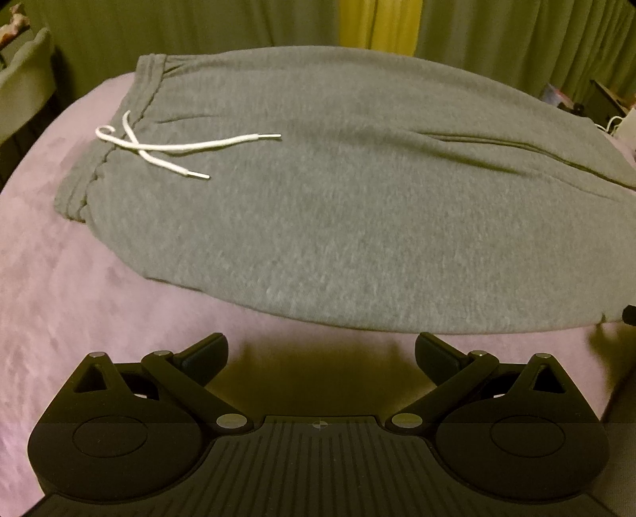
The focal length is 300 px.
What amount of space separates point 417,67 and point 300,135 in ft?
0.66

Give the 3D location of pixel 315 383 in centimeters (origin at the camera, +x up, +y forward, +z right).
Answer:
(-7.8, 17.9, -0.4)

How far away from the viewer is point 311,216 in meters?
0.23

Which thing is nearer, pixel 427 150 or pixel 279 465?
pixel 279 465

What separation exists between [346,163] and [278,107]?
4.61 inches

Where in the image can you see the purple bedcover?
[60,298]

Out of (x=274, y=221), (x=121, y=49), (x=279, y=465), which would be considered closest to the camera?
(x=279, y=465)

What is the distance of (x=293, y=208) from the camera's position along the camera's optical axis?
0.761 feet

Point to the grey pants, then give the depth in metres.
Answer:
[338, 207], 0.233 metres

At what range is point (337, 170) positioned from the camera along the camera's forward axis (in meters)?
0.25

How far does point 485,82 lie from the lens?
29.7cm

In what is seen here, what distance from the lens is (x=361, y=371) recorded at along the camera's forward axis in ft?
0.60

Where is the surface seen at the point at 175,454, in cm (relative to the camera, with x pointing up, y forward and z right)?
(-3.9, 4.6, -2.9)

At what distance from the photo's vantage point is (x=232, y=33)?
85.2cm

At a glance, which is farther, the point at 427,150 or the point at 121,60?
the point at 121,60

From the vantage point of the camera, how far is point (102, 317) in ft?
0.64

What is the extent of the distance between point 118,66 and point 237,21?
1.945 ft

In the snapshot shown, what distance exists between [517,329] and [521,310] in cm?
1.7

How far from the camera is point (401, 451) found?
51mm
